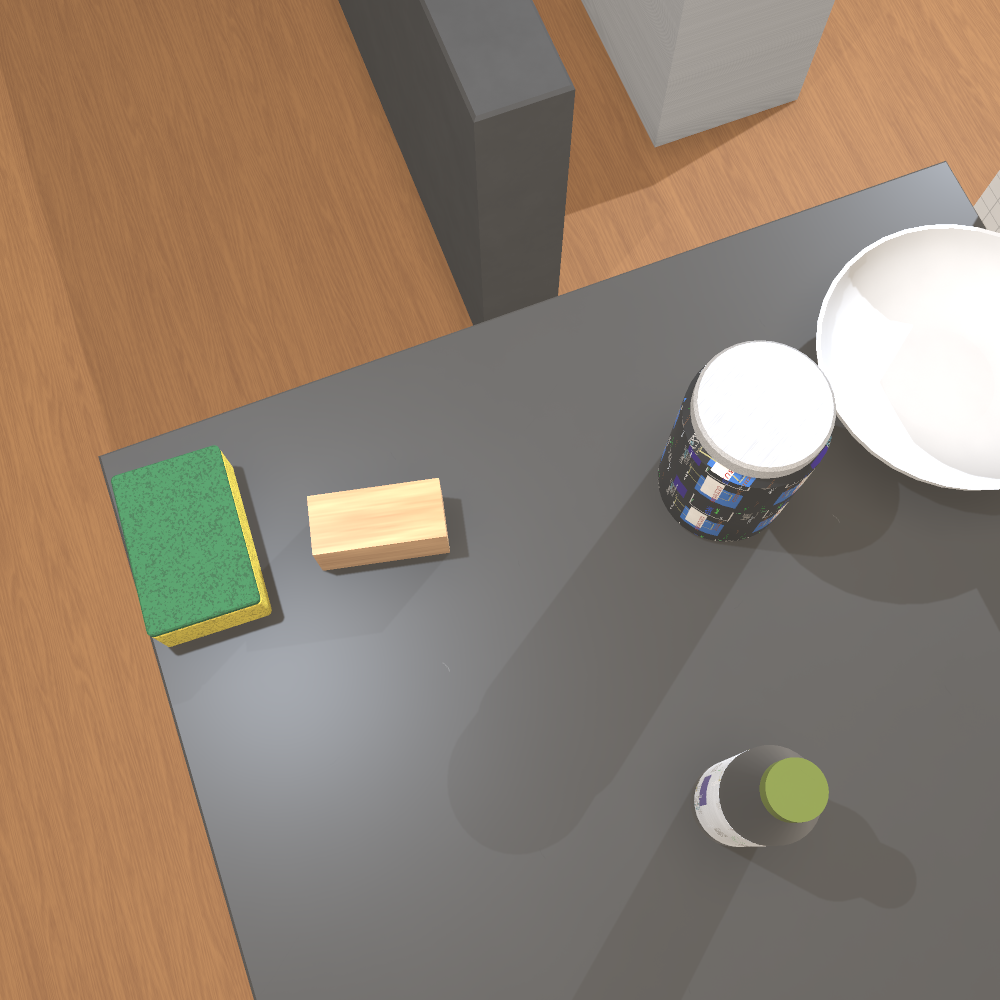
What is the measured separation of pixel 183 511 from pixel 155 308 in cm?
111.6

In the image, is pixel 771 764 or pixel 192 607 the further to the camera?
pixel 192 607

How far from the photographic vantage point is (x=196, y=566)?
0.684 metres

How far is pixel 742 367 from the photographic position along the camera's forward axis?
24.26 inches

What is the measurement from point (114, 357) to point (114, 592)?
1.220ft

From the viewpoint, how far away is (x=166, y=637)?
68.4cm

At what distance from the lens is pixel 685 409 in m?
0.629

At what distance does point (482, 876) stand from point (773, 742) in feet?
0.651

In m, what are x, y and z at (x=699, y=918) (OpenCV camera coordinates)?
(0.119, 0.250, 0.656)

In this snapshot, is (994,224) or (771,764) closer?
(771,764)

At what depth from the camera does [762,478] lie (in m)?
0.612

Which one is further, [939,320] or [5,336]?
[5,336]

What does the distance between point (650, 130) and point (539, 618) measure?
1.283 metres

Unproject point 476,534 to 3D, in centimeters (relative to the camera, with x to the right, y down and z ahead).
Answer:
(-1.6, 2.3, 73.1)

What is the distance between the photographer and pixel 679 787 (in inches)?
26.76

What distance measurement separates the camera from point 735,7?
1.535 m

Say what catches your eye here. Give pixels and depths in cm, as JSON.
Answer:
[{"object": "bowl", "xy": [920, 353], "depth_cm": 76.3}, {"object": "sponge", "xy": [190, 546], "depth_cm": 68.8}]

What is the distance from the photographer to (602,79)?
1.836 meters
